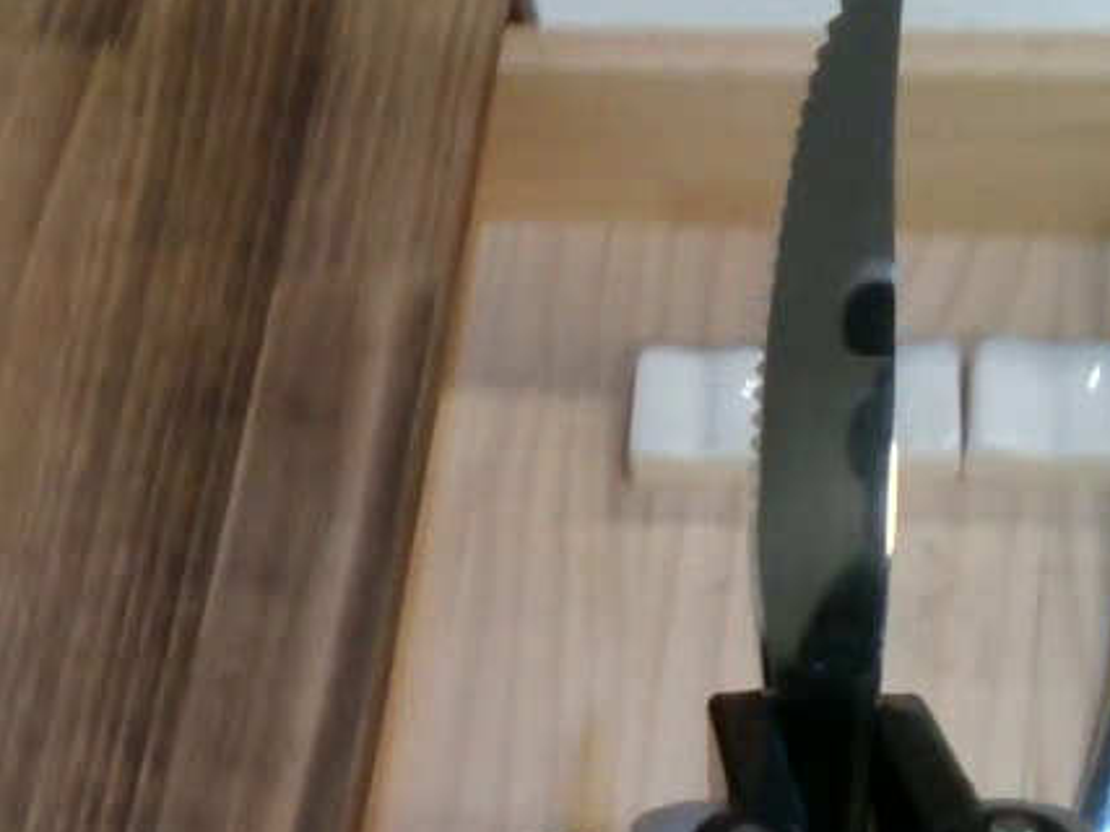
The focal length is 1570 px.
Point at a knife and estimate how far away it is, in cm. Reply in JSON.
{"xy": [830, 349], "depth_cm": 15.4}
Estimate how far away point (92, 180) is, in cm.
47.3
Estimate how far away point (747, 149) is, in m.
0.51
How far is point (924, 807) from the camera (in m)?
0.15
